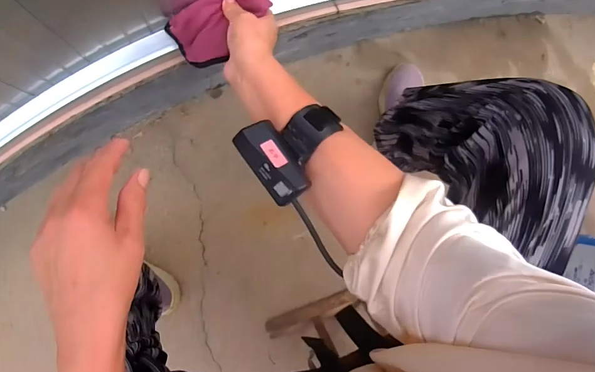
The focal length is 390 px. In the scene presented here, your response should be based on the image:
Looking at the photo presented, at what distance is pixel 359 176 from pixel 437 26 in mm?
645

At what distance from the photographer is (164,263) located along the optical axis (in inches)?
27.33

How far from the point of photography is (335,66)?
0.750m

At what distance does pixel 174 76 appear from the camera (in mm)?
518

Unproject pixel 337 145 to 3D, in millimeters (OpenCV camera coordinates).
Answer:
(33, -34, 320)

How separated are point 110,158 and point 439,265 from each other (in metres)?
0.230

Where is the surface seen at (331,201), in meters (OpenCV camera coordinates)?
(0.028, 0.012, 0.319)

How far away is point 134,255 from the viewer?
0.217m

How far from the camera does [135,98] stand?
0.526 metres

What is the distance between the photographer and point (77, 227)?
0.194 meters

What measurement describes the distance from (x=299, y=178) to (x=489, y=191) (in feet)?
0.655

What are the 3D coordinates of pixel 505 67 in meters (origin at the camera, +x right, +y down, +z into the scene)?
(0.491, -0.310, 0.811)

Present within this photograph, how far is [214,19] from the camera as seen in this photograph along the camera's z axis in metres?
0.411

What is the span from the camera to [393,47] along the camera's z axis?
765 mm

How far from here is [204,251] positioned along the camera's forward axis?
0.703 m
